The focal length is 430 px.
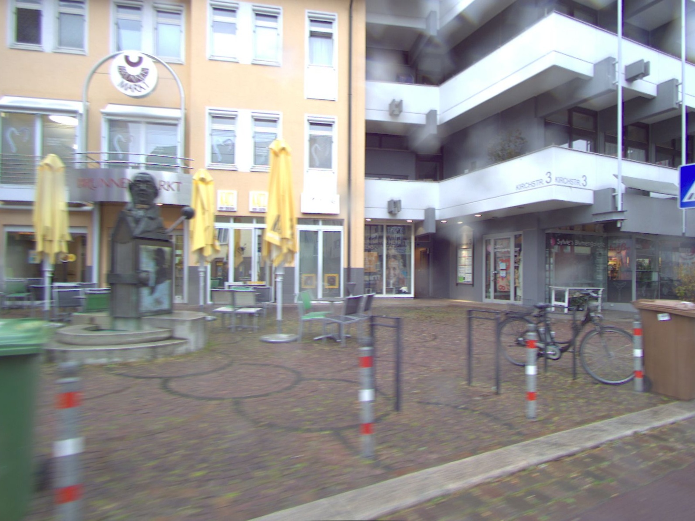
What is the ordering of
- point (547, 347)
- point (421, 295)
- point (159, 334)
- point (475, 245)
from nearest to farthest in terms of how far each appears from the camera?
point (547, 347) < point (159, 334) < point (475, 245) < point (421, 295)

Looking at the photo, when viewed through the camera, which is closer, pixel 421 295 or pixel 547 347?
pixel 547 347

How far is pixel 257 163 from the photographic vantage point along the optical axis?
48.1 feet

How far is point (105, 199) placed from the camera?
14161 millimetres

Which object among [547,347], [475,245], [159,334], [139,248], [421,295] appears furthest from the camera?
[421,295]

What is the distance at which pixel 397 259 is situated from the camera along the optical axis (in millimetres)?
17830

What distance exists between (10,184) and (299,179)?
28.8ft

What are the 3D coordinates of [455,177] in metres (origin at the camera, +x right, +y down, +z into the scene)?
(3.83, -2.83, 15.10)

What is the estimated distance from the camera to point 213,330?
867 centimetres

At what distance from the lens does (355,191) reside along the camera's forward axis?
49.6 feet

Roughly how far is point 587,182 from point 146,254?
11435mm

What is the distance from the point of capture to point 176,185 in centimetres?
1321

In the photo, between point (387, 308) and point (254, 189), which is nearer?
point (387, 308)

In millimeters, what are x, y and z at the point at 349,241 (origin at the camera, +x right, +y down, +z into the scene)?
(75, -632, 15022)

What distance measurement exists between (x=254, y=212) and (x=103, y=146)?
5031 mm

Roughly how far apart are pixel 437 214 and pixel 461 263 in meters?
2.35

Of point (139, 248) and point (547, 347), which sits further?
point (139, 248)

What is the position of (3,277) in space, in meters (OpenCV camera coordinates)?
(-10.67, 0.52, 13.57)

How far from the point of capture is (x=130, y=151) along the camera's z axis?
504 inches

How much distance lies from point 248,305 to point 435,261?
1135 centimetres

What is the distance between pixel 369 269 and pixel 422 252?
25.5 feet

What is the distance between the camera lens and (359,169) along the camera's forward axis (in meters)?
15.2

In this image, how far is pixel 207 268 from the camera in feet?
47.1
